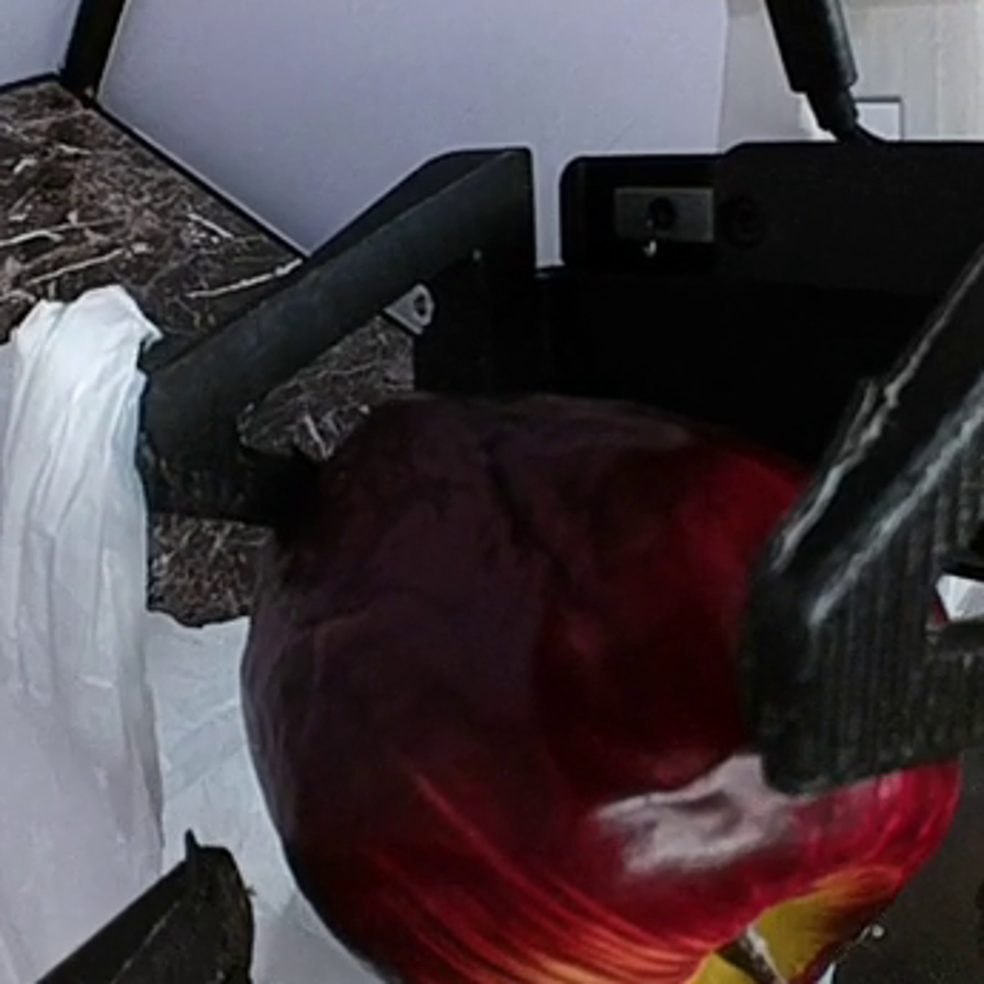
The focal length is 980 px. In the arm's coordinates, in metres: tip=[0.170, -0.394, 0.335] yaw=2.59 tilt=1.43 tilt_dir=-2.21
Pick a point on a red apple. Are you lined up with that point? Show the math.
Red apple: at (523, 808)
Spot straight below the gripper: (620, 900)
Error right in the picture ≈ -0.022 m
Error up in the picture ≈ -0.008 m, ignoring height (the point only appears above the landing spot because of the viewpoint)
Picture right, in the arm's axes = (cos(yaw), sin(yaw)) = (cos(2.59), sin(2.59)) = (-0.852, 0.524)
Picture up, in the arm's axes = (-sin(yaw), cos(yaw)) = (-0.524, -0.852)
Move = error right · picture right + error up · picture up = -0.022 · (-0.852, 0.524) + (-0.008) · (-0.524, -0.852) = (0.023, -0.005) m
Target = tip + move = (0.170, -0.394) + (0.023, -0.005) = (0.193, -0.399) m
Distance to move = √(0.023² + (-0.005)²) = 0.024 m
Lined up (within 0.02 m)? 0.024 ≥ 0.02, so no
